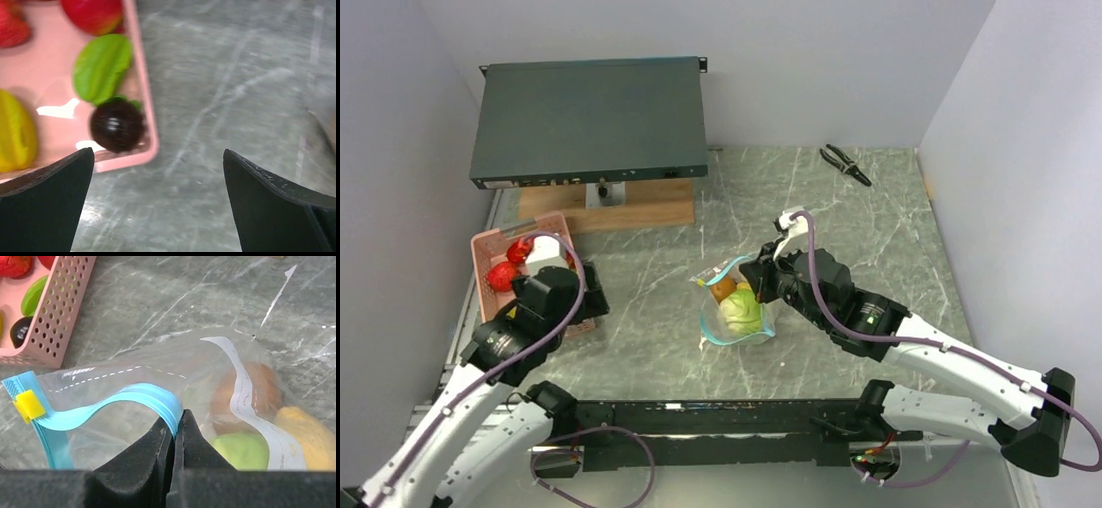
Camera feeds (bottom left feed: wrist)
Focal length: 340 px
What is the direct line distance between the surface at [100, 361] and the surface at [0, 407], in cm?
I get 17.4 centimeters.
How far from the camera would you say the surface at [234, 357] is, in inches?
It's roughly 16.2 inches from the lens.
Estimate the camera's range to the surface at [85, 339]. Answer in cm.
Maybe 50.8 centimeters.
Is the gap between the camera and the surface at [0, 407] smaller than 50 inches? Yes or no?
Yes.
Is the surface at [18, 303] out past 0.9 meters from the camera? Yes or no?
No.
